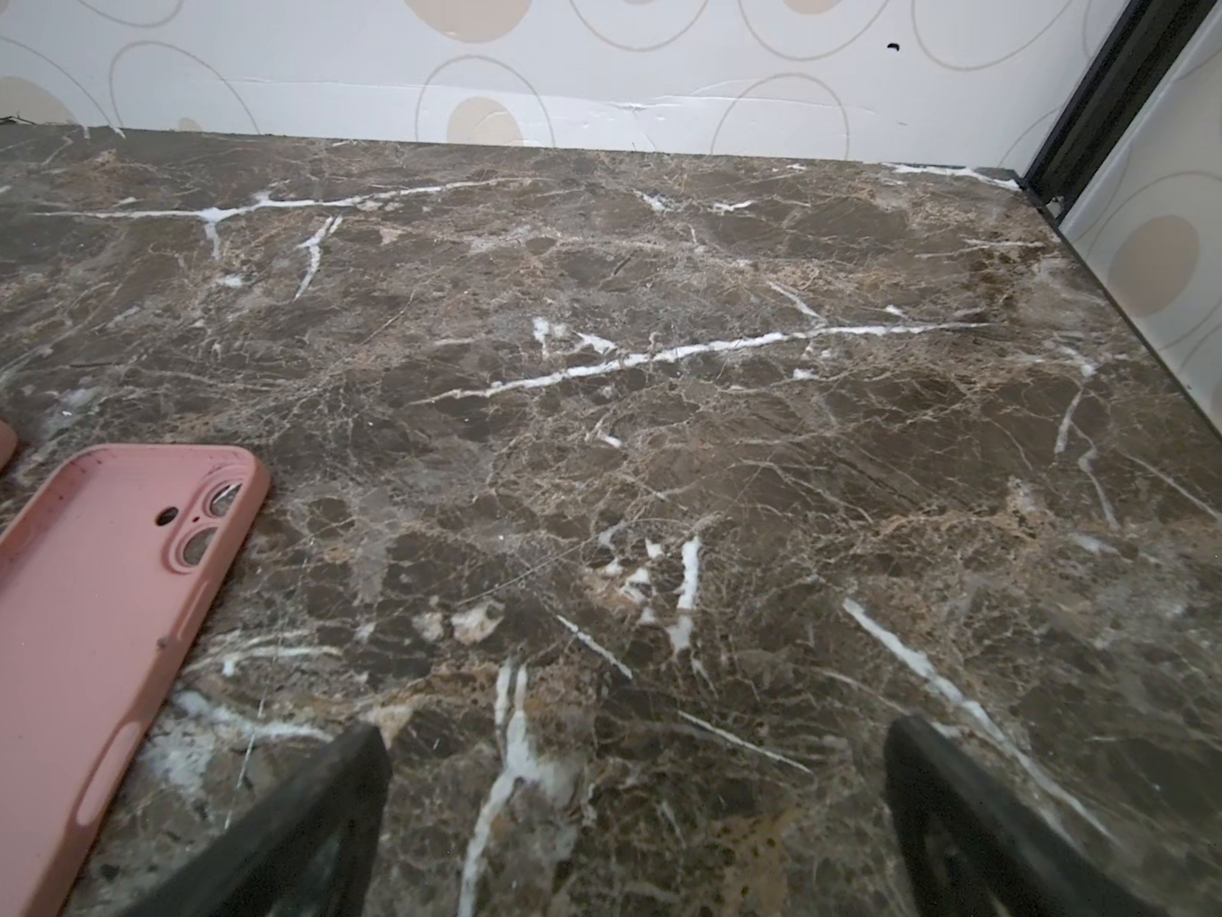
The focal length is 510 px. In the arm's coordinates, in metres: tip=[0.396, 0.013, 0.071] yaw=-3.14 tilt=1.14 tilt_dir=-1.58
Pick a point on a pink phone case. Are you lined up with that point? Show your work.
Pink phone case: at (43, 666)
Going straight down, the gripper lands at: (626, 794)
Gap right in the picture ≈ -0.175 m
Gap up in the picture ≈ 0.030 m
Picture right, in the arm's axes = (cos(yaw), sin(yaw)) = (cos(-3.14), sin(-3.14)) = (-1.000, -0.002)
Picture up, in the arm's axes = (-sin(yaw), cos(yaw)) = (0.002, -1.000)
Move = gap right * picture right + gap up * picture up = -0.175 * (-1.000, -0.002) + 0.030 * (0.002, -1.000) = (0.175, -0.030) m
Goal = tip + move = (0.396, 0.013) + (0.175, -0.030) = (0.571, -0.017) m
Distance to move = sqrt(0.175^2 + (-0.030)^2) = 0.178 m
Lined up (within 0.02 m)? 0.178 >= 0.02, so no
